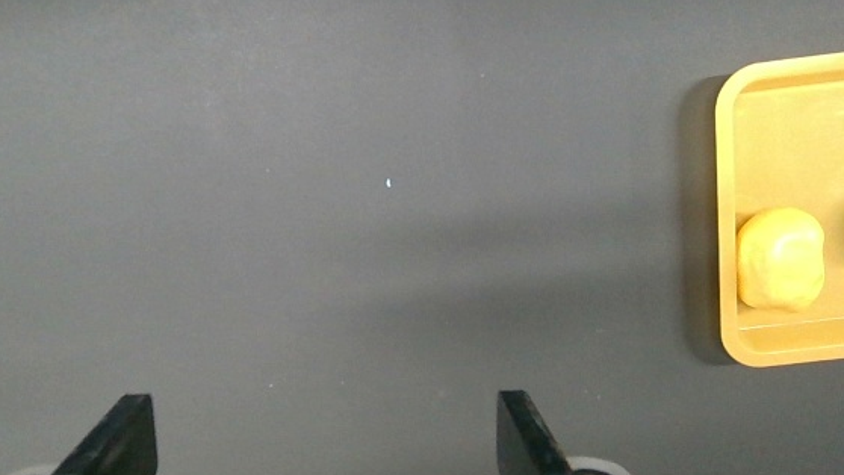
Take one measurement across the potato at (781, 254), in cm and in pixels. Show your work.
Physical span ≈ 8.4 cm
Endpoints: (781, 208), (781, 309)
Span in pixels = 309 − 208 = 101 px
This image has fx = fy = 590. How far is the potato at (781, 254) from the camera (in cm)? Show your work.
Distance = focal length × physical span ÷ span in pixels = 590 × 8.4 ÷ 101 = 49.1 cm
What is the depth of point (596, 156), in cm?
51.5
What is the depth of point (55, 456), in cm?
56.5
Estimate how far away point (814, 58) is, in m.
0.479
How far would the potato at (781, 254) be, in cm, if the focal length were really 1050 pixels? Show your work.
Distance = focal length × physical span ÷ span in pixels = 1050 × 8.4 ÷ 101 = 87.3 cm
